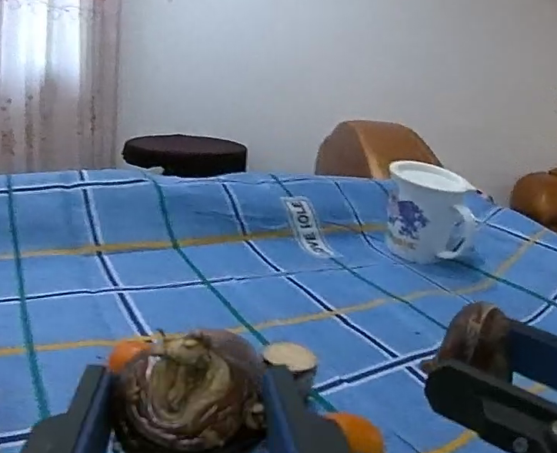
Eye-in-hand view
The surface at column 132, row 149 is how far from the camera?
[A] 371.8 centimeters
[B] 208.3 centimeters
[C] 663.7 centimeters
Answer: [B]
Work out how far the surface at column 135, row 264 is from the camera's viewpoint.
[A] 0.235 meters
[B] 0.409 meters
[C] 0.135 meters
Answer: [B]
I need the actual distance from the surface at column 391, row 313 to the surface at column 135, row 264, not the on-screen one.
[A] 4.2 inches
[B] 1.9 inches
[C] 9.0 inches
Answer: [C]
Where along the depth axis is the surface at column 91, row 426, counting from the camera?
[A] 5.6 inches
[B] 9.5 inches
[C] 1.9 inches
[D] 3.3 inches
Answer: [D]
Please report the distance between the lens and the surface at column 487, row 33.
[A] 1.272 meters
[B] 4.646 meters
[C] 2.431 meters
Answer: [C]
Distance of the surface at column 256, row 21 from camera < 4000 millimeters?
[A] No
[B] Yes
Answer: [B]
